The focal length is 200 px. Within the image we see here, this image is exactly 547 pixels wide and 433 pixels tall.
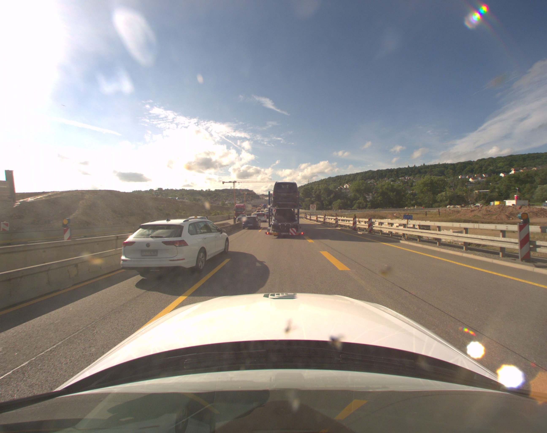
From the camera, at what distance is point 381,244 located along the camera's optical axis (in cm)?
1035

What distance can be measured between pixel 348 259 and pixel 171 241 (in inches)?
216

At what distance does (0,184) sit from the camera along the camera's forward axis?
62.0ft

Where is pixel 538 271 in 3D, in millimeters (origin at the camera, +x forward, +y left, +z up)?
(5320, -6791, -1442)

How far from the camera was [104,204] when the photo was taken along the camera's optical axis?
2522 centimetres

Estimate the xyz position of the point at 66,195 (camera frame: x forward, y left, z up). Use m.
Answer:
(23.04, 23.72, 2.20)

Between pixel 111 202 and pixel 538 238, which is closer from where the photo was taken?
pixel 538 238

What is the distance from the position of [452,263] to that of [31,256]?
12.2 metres

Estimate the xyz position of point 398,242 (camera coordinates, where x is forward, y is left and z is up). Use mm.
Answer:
(11103, -6581, -1461)

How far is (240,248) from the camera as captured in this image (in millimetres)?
9701

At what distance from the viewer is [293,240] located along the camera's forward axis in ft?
41.2

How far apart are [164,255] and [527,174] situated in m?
9.96

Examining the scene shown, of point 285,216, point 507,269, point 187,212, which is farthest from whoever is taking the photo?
point 187,212

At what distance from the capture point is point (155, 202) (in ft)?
124

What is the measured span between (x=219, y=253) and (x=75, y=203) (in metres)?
24.8

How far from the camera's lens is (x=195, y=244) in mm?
5286

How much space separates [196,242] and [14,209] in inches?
885

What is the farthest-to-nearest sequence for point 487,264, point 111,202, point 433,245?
point 111,202
point 433,245
point 487,264

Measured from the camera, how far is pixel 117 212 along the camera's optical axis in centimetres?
2540

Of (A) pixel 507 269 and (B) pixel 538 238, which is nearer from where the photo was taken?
(A) pixel 507 269

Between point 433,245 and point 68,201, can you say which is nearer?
point 433,245

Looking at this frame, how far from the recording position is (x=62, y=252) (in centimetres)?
639

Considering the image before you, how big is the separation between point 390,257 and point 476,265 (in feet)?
7.35
